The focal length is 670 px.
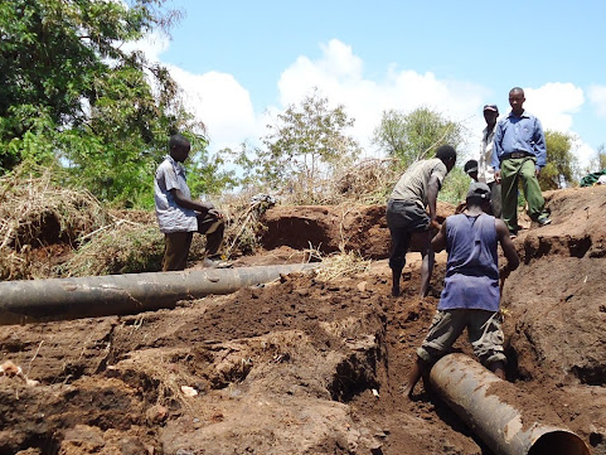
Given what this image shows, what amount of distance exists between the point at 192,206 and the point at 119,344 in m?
2.07

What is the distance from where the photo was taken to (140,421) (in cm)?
416

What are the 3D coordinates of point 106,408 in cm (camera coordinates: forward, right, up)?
(410, -118, -110)

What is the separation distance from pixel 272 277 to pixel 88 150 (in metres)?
6.53

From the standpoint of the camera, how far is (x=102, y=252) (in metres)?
9.10

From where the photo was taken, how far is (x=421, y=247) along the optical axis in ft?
22.7

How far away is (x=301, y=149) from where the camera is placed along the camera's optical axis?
52.2 ft

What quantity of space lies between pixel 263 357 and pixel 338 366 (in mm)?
570

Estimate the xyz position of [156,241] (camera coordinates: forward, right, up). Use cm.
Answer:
(932, -197, -20)

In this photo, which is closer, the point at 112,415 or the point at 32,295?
the point at 112,415

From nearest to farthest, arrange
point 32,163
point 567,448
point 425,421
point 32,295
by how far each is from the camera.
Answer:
1. point 567,448
2. point 425,421
3. point 32,295
4. point 32,163

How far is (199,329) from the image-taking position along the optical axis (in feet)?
19.3

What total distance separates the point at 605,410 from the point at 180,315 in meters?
3.98

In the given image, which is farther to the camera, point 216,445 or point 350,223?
point 350,223

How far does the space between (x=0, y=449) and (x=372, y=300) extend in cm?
350

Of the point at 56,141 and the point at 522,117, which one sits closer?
the point at 522,117

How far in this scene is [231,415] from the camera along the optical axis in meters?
4.30

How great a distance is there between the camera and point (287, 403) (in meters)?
4.47

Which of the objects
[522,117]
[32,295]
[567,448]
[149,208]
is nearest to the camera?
[567,448]

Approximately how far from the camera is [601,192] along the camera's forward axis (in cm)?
667

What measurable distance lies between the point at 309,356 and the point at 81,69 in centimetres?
1138

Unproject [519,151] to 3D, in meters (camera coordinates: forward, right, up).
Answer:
(7.16, 2.36, 0.82)

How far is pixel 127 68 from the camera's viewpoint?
14.7m
